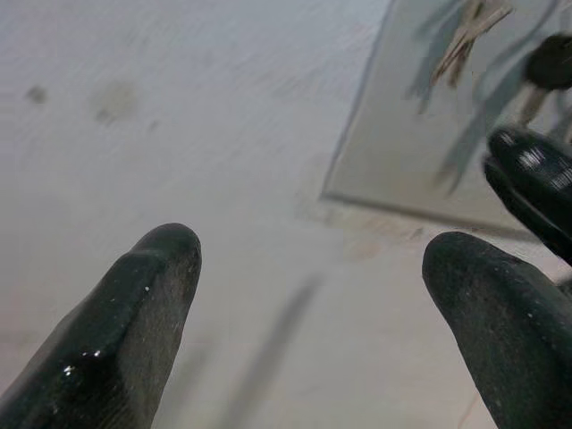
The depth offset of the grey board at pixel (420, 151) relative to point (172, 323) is 18cm.
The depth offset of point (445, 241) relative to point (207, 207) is -16cm.
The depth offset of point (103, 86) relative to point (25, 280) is -5cm.
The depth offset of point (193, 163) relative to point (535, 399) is 18cm.
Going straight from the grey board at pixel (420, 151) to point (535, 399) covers 22cm.
